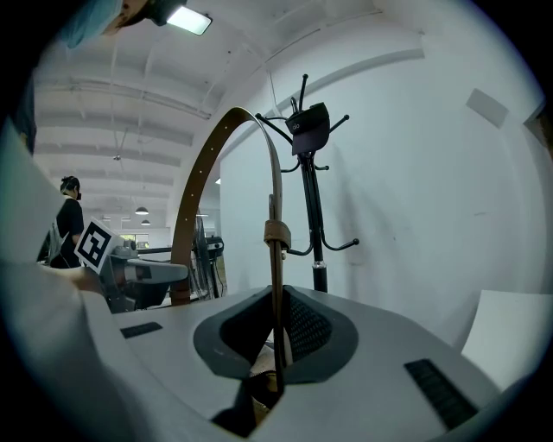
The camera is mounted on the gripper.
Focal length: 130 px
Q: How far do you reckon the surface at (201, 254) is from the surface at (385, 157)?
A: 125.1 cm
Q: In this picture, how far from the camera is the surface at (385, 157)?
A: 50.9 cm
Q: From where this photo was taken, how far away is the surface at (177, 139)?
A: 248.6 cm
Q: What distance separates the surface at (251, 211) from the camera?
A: 112.9 cm
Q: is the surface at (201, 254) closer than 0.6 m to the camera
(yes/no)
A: No
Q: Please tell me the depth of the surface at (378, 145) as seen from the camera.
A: 52.6 cm
